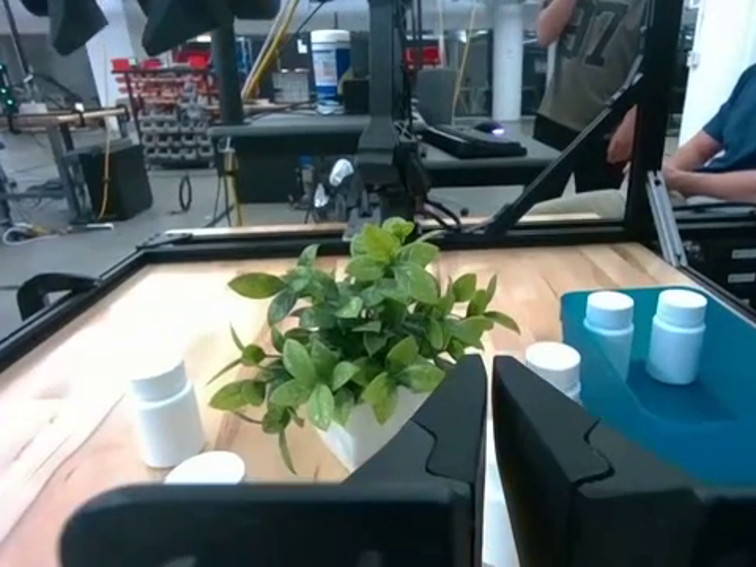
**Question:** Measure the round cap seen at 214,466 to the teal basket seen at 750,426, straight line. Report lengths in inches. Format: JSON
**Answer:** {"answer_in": 10.9}

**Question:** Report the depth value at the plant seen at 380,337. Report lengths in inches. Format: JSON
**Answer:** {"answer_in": 10.9}

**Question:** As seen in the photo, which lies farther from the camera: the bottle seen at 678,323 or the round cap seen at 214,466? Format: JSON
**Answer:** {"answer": "bottle"}

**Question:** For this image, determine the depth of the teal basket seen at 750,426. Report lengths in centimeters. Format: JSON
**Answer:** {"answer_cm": 27.7}

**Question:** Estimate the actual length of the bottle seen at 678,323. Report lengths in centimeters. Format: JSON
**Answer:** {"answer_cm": 8.0}

